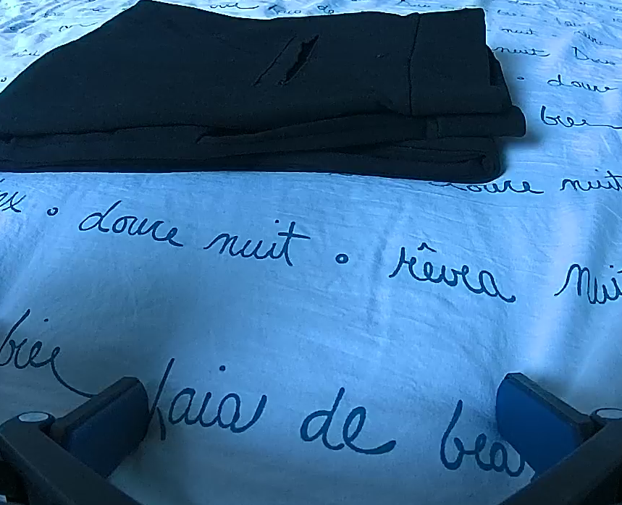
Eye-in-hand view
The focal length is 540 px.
Of the spot at pixel (381, 387) and the spot at pixel (460, 201), the one with the larger depth is the spot at pixel (460, 201).
The segment joining the spot at pixel (350, 415) and the spot at pixel (169, 81) has a length of 19.3 centimeters.
Looking through the camera, the spot at pixel (59, 279) is about 18.1 centimeters away.
